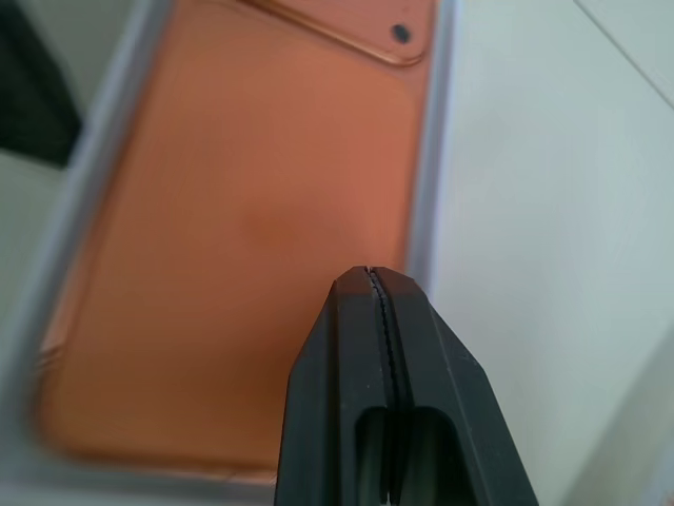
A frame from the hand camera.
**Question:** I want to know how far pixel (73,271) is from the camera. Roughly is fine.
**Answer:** Approximately 0.08 meters

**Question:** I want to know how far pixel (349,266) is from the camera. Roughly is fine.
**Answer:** Approximately 0.10 meters

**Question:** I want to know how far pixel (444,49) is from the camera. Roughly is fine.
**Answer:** Approximately 0.13 meters

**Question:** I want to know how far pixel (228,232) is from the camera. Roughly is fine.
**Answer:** Approximately 0.09 meters

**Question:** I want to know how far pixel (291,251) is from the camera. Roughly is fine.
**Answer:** Approximately 0.10 meters

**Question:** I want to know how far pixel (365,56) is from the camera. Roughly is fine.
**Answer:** Approximately 0.11 meters

